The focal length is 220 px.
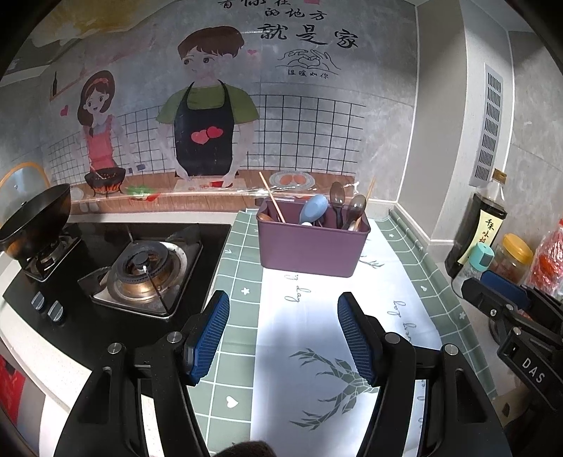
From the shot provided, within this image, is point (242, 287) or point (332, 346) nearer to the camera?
point (332, 346)

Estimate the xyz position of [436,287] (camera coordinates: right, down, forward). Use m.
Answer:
(0.317, 0.102, 0.357)

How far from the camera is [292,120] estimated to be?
462mm

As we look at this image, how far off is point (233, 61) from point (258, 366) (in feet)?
1.97

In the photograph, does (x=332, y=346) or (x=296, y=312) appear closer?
(x=332, y=346)

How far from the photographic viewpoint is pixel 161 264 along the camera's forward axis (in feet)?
1.12

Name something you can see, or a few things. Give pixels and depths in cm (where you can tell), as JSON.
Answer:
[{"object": "blue spoon", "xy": [312, 208], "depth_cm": 35.2}, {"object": "black pan", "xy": [31, 218]}, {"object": "purple bin", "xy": [311, 251], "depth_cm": 36.6}, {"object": "gas stove", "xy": [141, 271], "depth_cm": 33.5}]

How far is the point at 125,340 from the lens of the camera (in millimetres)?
238

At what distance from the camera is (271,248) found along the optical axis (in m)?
0.37

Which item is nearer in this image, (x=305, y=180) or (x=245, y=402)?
(x=245, y=402)

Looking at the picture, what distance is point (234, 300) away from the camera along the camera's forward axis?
13.14 inches

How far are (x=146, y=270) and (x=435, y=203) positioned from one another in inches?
23.82

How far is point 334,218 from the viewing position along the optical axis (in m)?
0.41

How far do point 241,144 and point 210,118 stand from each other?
107 millimetres

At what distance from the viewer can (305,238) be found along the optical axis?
352 mm

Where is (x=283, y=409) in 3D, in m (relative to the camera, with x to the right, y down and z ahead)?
(0.001, 0.203, 0.197)

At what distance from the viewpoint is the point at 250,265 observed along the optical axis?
0.41m

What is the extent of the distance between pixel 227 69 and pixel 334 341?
23.26 inches
